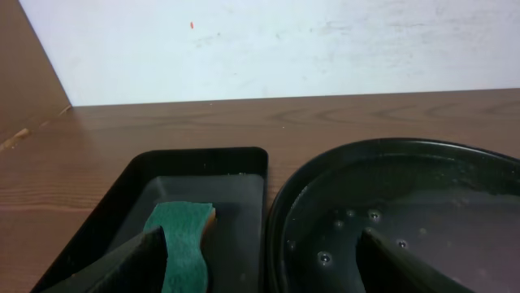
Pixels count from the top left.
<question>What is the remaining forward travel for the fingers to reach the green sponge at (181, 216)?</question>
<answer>0.145 metres.</answer>
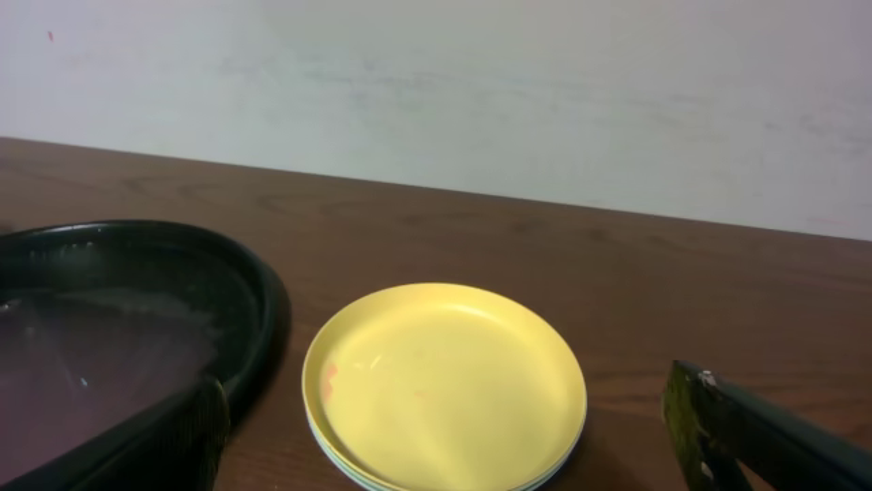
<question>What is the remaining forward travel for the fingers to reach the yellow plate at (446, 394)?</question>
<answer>0.159 metres.</answer>
